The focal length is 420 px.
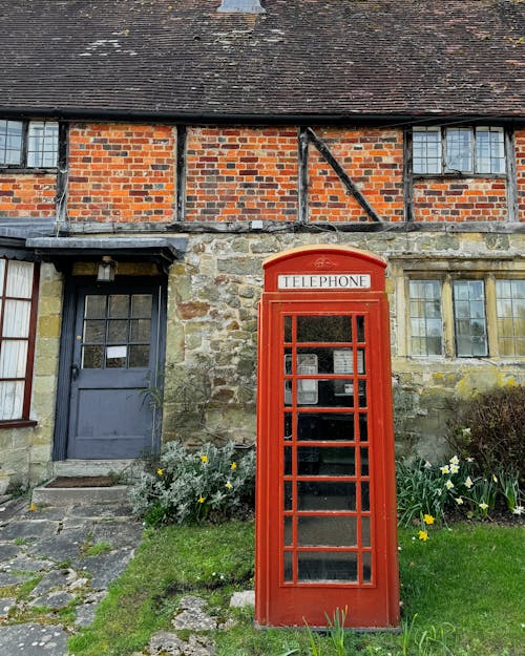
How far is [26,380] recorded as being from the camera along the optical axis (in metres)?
5.84

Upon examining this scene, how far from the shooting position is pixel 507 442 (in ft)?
15.3

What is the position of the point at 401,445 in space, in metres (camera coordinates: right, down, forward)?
(1.85, 1.56, 5.64)

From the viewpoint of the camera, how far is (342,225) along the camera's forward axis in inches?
237

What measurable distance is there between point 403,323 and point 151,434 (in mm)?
3867

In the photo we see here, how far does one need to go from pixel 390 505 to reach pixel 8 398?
5.12 meters

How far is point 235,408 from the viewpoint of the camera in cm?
575

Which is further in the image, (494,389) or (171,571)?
(494,389)

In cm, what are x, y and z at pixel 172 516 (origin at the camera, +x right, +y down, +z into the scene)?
(-96, 203, 456)

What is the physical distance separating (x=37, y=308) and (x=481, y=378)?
20.4 ft

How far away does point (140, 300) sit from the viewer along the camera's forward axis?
623 centimetres

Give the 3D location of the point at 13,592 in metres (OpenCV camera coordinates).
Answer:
(-2.00, 2.12, 3.40)

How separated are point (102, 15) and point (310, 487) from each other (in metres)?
9.81

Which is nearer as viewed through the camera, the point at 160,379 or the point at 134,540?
the point at 134,540

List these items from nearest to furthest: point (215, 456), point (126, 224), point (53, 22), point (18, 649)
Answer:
point (18, 649), point (215, 456), point (126, 224), point (53, 22)

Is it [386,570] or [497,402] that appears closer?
[386,570]

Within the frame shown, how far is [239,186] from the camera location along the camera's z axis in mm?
6105

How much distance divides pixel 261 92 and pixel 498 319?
4853mm

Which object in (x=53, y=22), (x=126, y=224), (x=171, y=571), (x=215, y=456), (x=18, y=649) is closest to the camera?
(x=18, y=649)

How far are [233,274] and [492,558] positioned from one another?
14.1 ft

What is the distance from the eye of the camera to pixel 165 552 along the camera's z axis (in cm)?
391

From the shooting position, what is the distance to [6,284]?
224 inches

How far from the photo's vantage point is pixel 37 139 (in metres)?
6.20
